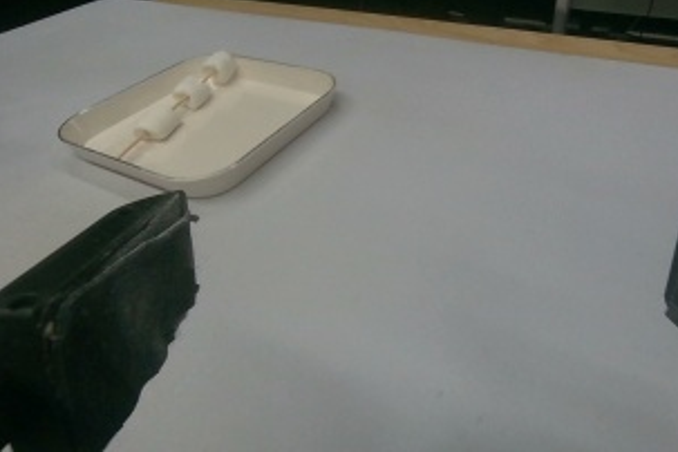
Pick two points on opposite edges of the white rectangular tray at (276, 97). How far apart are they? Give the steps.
Real size ≈ 15.6 cm
Edge pixels: (115, 169), (315, 69)
Size in the image = sqrt((315 - 115)^2 + (169 - 69)^2) = 224 px
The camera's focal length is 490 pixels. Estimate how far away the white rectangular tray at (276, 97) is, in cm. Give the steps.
Distance = focal length * real size / size in the image = 490 * 15.6 / 224 = 34.1 cm
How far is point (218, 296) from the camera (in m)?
0.220
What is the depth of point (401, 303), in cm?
21.0
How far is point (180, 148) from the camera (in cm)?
32.3
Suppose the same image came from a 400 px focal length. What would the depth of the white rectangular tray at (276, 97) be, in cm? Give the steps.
Distance = focal length * real size / size in the image = 400 * 15.6 / 224 = 27.9 cm
